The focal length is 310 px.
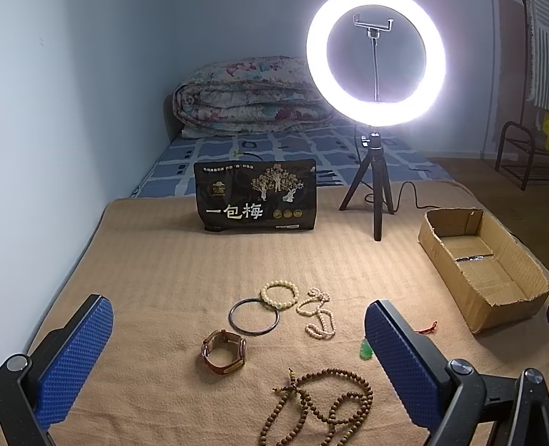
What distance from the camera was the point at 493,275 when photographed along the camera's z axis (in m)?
0.456

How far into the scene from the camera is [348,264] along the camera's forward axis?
0.524m

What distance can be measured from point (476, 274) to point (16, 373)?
607 millimetres

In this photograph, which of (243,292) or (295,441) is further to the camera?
(243,292)

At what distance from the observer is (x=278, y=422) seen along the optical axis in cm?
29.0

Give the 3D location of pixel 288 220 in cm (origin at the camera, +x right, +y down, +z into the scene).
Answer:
(2.9, -0.5, 60.6)

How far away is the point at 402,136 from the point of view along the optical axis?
1902mm

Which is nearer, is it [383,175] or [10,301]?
[10,301]

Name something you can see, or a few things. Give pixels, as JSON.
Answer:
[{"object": "pearl necklace", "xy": [318, 311]}, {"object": "long wooden bead string", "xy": [317, 418]}]

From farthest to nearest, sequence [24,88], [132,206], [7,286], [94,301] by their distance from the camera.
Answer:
[132,206], [24,88], [7,286], [94,301]

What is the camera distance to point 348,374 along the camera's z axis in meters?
0.335

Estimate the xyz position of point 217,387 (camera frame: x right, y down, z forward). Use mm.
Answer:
(-63, 199, 327)

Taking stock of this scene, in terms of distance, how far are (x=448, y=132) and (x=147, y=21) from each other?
6.621 feet

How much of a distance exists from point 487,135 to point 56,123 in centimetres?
259.7

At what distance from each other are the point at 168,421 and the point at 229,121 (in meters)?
1.178

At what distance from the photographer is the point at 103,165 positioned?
66.2 cm

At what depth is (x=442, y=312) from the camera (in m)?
0.413

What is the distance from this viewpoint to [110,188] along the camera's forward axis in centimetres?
70.6
